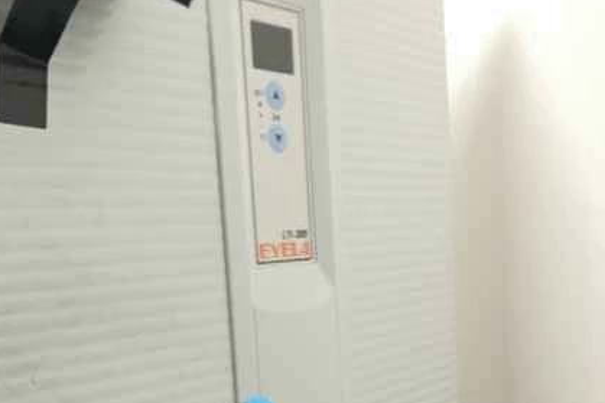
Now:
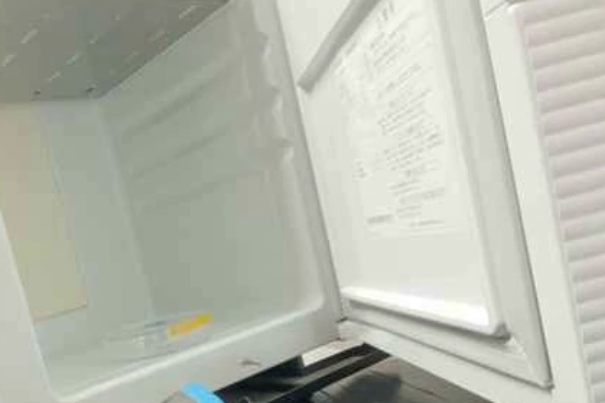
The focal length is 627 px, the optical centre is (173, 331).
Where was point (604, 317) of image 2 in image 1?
out of view
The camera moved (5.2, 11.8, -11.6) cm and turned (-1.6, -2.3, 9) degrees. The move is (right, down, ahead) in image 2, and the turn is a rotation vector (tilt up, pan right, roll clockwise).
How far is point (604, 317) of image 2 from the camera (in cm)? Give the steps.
In image 1: out of view, so can't triangulate
Depth: about 24.6 cm
